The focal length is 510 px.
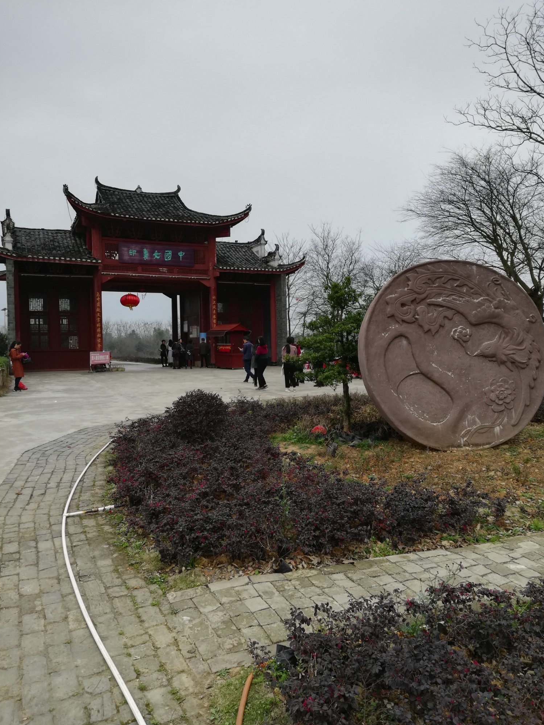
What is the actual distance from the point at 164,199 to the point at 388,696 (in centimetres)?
2418

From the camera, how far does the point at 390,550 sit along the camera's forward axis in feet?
12.3

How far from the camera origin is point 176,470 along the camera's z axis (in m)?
5.07

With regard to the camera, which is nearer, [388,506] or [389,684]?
[389,684]

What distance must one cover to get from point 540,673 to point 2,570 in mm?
3345

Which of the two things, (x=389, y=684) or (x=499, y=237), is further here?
(x=499, y=237)

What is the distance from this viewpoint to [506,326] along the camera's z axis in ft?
22.2

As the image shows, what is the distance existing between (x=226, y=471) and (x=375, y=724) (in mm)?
3136

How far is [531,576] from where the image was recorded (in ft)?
10.7

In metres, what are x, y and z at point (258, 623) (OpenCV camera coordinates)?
(-0.08, 1.41, 2.77)

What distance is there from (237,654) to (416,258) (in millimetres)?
22900

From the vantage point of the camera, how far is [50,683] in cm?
236

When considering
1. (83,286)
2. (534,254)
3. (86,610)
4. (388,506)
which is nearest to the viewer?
(86,610)

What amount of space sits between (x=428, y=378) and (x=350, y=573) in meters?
3.52

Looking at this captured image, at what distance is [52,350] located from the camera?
21.8m

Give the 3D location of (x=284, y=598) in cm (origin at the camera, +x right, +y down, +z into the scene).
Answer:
(8, 140, 303)

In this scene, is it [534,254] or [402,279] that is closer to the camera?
[402,279]

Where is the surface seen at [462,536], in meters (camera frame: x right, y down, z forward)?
(1.47, 1.34, 3.95)

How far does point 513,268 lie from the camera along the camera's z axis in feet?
59.3

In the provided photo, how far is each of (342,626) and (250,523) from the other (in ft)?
4.01

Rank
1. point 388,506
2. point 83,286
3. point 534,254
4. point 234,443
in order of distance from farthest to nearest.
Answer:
point 83,286, point 534,254, point 234,443, point 388,506

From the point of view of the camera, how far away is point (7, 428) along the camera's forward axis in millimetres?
8735

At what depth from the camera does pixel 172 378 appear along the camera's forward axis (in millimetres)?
17834
